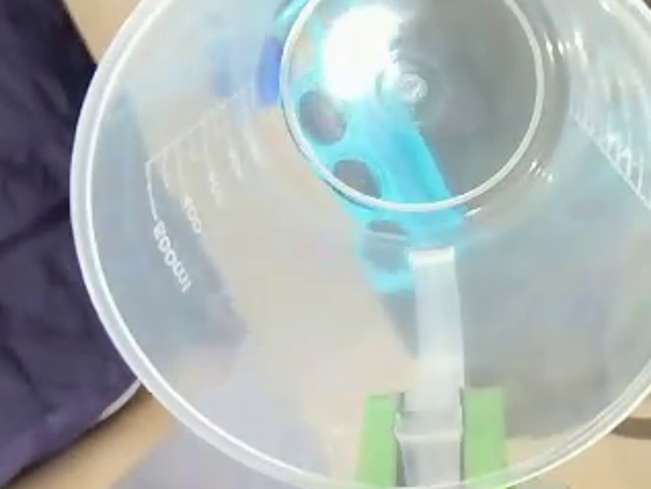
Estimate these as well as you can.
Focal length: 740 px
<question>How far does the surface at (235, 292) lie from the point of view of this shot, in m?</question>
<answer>0.141 metres</answer>
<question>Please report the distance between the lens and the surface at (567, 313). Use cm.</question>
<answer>13.9 centimetres</answer>
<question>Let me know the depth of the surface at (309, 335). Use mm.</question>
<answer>150 millimetres</answer>
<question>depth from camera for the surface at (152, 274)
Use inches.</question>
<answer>4.8 inches</answer>
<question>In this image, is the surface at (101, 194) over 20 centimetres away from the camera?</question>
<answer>No</answer>
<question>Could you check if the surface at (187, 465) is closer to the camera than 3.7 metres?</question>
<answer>Yes</answer>
